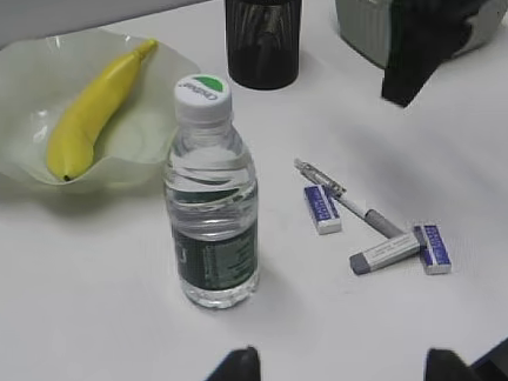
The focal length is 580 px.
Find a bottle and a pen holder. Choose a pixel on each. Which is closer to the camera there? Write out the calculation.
Bottle: pixel (211, 198), depth ≈ 34.6 cm
Pen holder: pixel (263, 32), depth ≈ 57.8 cm
Compare the depths: 34.6 < 57.8
Closer: bottle
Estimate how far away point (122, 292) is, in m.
0.42
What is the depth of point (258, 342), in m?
0.41
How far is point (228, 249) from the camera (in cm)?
38.0
